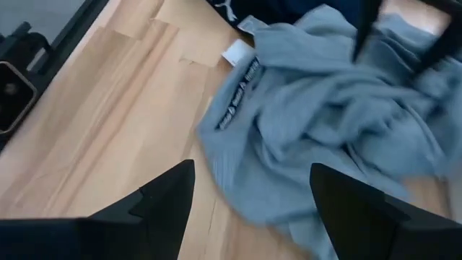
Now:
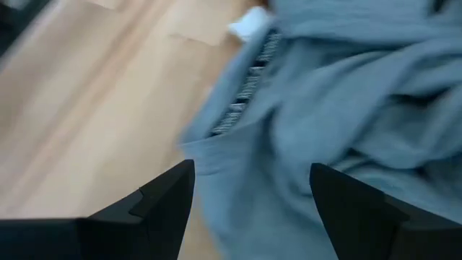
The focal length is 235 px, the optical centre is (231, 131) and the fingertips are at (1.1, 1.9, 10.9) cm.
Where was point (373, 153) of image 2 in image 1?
[316, 137]
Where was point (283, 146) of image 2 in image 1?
[265, 135]
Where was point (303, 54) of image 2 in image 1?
[273, 77]
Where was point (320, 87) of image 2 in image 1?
[284, 98]
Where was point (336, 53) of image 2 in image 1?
[292, 76]
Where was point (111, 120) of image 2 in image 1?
[143, 121]
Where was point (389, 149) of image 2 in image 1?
[325, 134]
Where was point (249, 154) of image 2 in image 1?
[244, 139]
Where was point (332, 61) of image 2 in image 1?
[290, 81]
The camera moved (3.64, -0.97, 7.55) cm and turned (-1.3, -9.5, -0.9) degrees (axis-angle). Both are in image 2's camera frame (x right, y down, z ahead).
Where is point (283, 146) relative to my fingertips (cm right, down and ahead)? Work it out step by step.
In image 1: (265, 135)
Lens distortion: small
Without the rotation = (265, 135) rotated by (1.3, 9.5, 0.9) degrees = (306, 131)
Disparity in x = 306 − 283 = 23 px
Pixels from centre = 306 − 231 = 75 px
Depth = (focal length × move right − pixels from centre × move ahead) / disparity = (235 × 3.64 − 75 × 7.55) / 23 = (855.4 − 566.25) / 23 = 289.15 / 23 = 12.6 cm
Right of the camera = (x − centre x) × depth / focal length = (283 − 231) × 12.6 / 235 = 2.8 cm
Down from the camera = (y − centre y) × depth / focal length = (146 − 131) × 12.6 / 235 = 0.8 cm
From the fingertips = (right, down, depth) − fingertips = (2.8, 0.8, 12.6) − (1.1, 1.9, 10.9) = (1.7, -1.1, 1.7) cm
Between the fingers? no
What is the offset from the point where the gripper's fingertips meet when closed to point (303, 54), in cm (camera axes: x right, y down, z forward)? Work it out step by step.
In image 1: (273, 77)
Lens distortion: small
Without the rotation = (273, 77) rotated by (1.3, 9.5, 0.9) degrees = (316, 70)
Disparity in y = 70 − 54 = 16 px
Pixels from centre = 70 − 131 = -61 px
Depth = (focal length × move down − pixels from centre × move ahead) / disparity = (235 × (-0.97) − (-61) × 7.55) / 16 = (-227.95 − (-460.55)) / 16 = 232.6 / 16 = 14.5 cm
Right of the camera = (x − centre x) × depth / focal length = (303 − 231) × 14.5 / 235 = 4.4 cm
Down from the camera = (y − centre y) × depth / focal length = (54 − 131) × 14.5 / 235 = -4.8 cm
From the fingertips = (right, down, depth) − fingertips = (4.4, -4.8, 14.5) − (1.1, 1.9, 10.9) = (3.3, -6.7, 3.6) cm
Between the fingers? no
